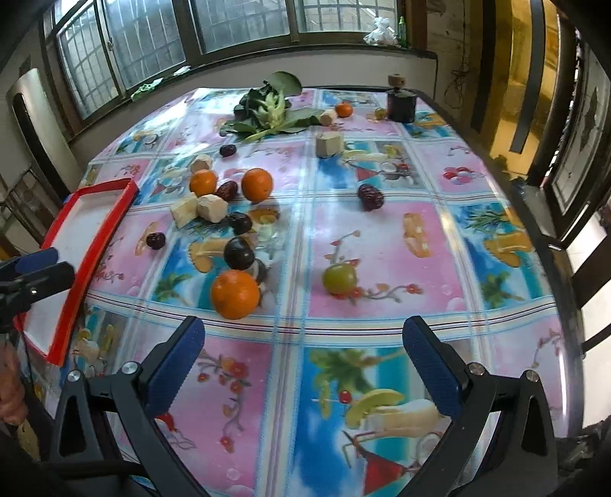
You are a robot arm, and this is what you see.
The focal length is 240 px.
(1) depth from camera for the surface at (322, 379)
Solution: roughly 13.2 centimeters
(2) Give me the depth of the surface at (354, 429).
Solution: roughly 10.9 centimeters
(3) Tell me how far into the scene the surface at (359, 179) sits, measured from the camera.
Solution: roughly 24.6 centimeters
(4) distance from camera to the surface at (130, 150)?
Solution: roughly 34.8 centimeters
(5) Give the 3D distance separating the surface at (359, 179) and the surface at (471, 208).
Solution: roughly 13.0 centimeters
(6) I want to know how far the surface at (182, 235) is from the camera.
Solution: roughly 22.5 centimeters
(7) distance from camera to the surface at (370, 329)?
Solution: roughly 14.9 centimeters
